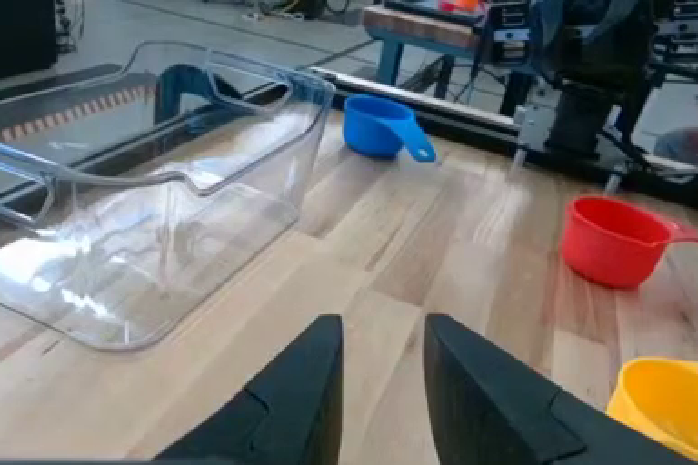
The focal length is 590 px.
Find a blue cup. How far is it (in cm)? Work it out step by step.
Pixel: (382, 128)
Edges: (344, 124), (420, 130)
Span in the image = sqrt((420 - 344)^2 + (130 - 124)^2) = 76 px
Actual span: about 8.3 cm
Distance from the camera = focal length * actual span / span in the image = 590 * 8.3 / 76 = 64.4 cm
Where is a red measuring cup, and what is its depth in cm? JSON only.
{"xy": [617, 237], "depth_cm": 44.2}
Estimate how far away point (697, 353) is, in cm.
40.6
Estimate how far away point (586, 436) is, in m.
0.063
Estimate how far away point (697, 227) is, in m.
0.613
